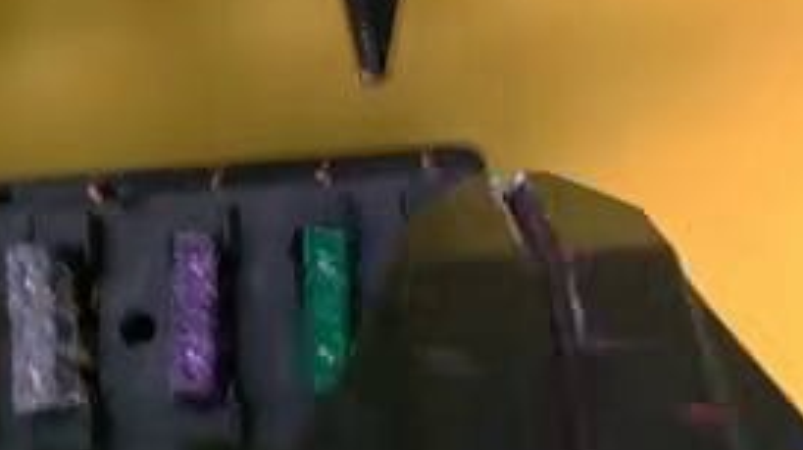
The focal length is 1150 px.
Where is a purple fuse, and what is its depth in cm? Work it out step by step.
Location: (195, 342)
Edges: (198, 233), (198, 404)
Size in the image = 404 − 233 = 171 px
Actual size ≈ 2.0 cm
Depth = focal length × actual size / size in the image = 1150 × 2.0 / 171 = 13.5 cm
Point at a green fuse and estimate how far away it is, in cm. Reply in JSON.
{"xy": [327, 245], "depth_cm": 14.1}
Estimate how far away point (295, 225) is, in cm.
14.5
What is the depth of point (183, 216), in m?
0.146
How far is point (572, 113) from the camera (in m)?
0.177
